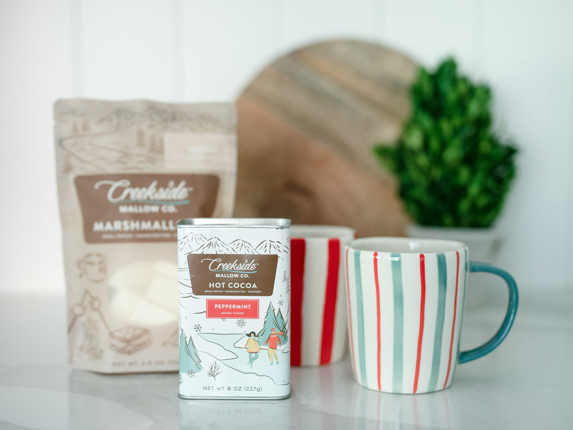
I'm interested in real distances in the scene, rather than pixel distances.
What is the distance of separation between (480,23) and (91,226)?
2.45ft

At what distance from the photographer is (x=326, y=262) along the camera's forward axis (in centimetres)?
58

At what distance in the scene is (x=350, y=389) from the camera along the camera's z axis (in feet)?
1.73

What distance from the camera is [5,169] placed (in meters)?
0.89

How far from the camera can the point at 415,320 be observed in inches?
19.4

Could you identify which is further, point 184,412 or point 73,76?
point 73,76

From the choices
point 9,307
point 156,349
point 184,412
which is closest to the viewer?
point 184,412

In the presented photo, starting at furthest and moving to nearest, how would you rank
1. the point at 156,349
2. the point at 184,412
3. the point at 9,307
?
the point at 9,307 → the point at 156,349 → the point at 184,412

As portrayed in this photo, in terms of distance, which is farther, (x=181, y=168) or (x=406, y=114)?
(x=406, y=114)

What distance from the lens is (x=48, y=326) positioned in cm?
73

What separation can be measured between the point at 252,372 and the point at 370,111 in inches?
22.0

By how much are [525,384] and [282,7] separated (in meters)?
0.70

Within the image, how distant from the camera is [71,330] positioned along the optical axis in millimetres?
563

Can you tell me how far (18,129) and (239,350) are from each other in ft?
2.13

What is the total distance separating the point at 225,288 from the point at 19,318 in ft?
1.51

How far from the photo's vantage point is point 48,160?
2.93 ft

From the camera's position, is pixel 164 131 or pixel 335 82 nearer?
pixel 164 131

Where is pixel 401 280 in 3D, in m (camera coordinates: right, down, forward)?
(0.11, 0.06, 0.49)

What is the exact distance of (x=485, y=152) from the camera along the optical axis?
31.8 inches

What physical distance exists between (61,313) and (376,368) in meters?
0.53

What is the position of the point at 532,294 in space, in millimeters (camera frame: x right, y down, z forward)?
(435, 140, 913)

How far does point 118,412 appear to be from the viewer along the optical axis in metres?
0.46

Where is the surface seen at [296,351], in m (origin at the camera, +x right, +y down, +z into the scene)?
(0.01, 0.16, 0.60)
